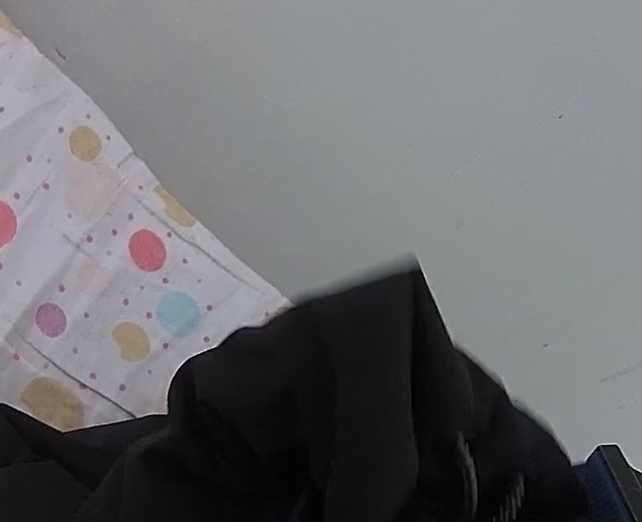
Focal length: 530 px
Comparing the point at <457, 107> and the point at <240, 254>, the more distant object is the point at <240, 254>.
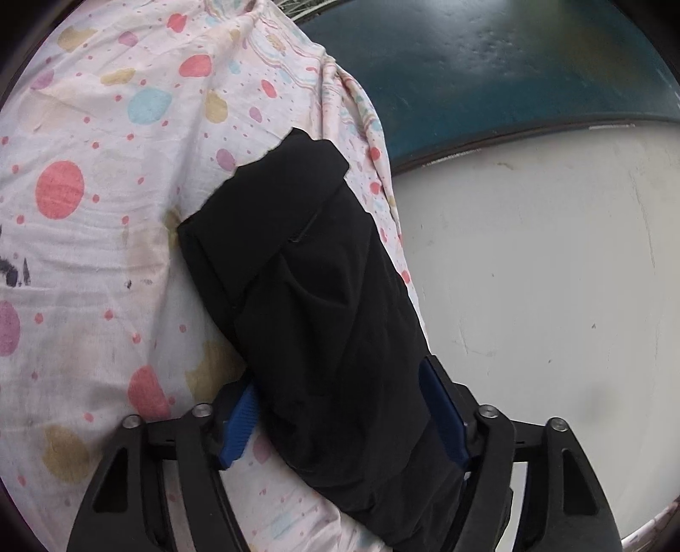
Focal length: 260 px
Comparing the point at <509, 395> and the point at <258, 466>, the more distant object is the point at <509, 395>.
